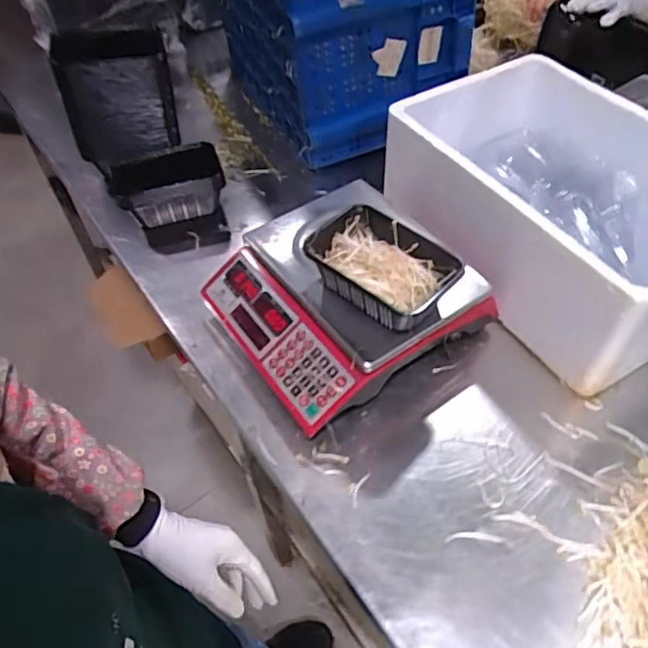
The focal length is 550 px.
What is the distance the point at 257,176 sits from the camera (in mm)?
1090

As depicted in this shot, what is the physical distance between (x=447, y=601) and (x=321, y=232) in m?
0.465

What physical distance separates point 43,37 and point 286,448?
44.45 inches

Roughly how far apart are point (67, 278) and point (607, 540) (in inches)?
70.15

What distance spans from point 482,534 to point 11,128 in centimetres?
259.9

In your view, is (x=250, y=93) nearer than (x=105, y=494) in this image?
No

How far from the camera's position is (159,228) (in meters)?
0.979

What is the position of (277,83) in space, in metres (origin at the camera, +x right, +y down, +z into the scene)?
(-0.088, -0.458, 1.055)

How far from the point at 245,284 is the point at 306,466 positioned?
10.96 inches

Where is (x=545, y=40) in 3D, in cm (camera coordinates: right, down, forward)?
(43.6, -55.8, 109.1)

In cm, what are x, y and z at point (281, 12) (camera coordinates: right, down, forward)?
(-6.4, -47.3, 84.1)

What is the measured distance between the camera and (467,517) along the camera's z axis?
0.644 m

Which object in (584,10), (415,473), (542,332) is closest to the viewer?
(415,473)

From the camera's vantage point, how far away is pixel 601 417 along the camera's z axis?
28.53 inches

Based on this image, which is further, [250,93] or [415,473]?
[250,93]

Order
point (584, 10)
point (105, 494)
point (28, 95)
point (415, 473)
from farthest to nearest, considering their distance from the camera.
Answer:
point (28, 95), point (584, 10), point (415, 473), point (105, 494)

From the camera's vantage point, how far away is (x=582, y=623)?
565 mm

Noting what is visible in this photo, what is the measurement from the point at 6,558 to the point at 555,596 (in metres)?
0.532

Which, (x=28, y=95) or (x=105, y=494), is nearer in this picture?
(x=105, y=494)

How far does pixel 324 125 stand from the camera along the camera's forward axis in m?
1.011

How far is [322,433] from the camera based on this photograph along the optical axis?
718 millimetres

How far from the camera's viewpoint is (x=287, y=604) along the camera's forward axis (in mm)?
1338

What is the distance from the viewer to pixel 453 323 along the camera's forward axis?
0.719m
